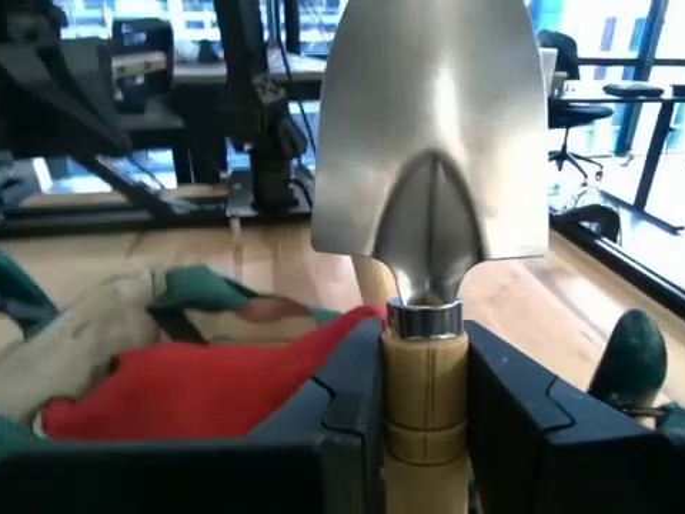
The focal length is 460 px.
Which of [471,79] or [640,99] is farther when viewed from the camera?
[640,99]

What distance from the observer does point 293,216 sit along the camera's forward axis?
0.634 metres

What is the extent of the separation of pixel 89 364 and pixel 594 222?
1.919 ft

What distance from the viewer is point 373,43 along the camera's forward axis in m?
0.086

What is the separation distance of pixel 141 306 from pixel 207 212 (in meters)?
0.441

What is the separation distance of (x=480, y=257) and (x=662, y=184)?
4008 millimetres

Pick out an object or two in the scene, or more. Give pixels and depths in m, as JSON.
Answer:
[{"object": "silver trowel", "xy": [433, 136], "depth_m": 0.084}]

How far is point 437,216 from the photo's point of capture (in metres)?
0.086

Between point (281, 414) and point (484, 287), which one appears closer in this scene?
point (281, 414)

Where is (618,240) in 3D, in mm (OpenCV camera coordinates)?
(354, -21, 560)

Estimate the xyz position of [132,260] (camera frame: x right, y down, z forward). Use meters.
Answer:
(-0.237, 0.004, 0.542)

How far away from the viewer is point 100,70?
11.20 inches

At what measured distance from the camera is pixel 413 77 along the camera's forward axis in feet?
0.275

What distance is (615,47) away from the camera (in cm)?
329.9

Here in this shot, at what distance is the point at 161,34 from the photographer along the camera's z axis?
344mm

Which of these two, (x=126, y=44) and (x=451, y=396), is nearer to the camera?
(x=451, y=396)

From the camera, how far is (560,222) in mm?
593

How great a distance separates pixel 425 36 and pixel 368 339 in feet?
0.191
